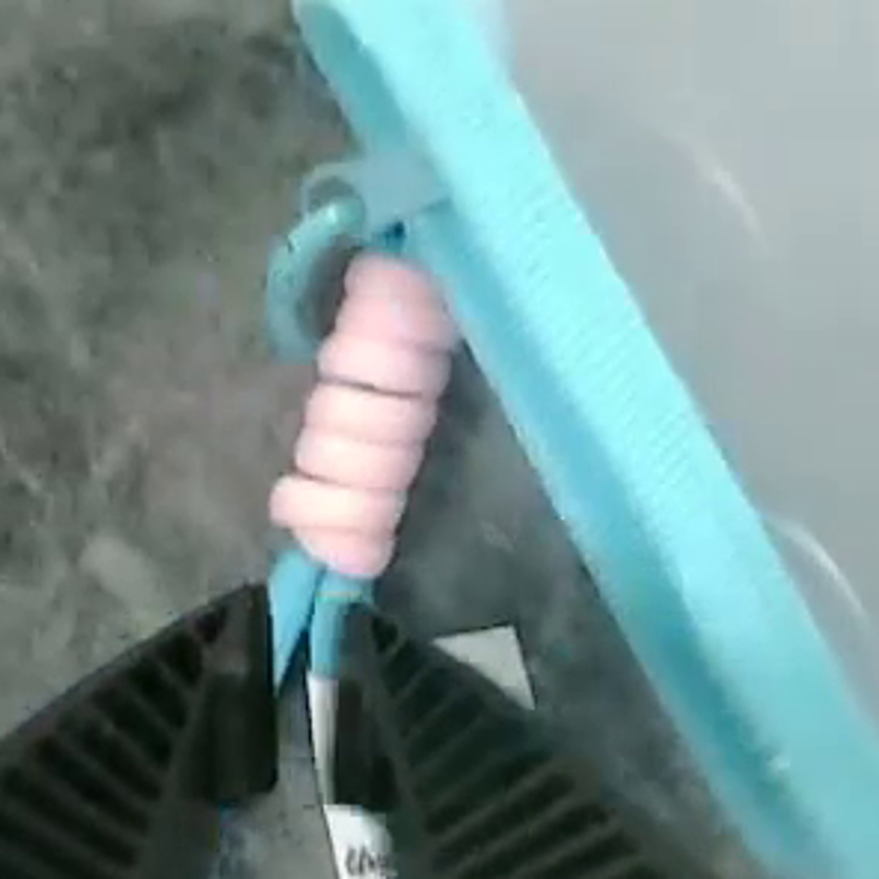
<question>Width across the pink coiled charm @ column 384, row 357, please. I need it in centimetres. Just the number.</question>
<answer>1.3</answer>
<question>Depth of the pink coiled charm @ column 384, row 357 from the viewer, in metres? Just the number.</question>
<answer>0.140</answer>
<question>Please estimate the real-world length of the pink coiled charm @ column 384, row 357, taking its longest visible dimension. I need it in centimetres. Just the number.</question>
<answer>3.3</answer>
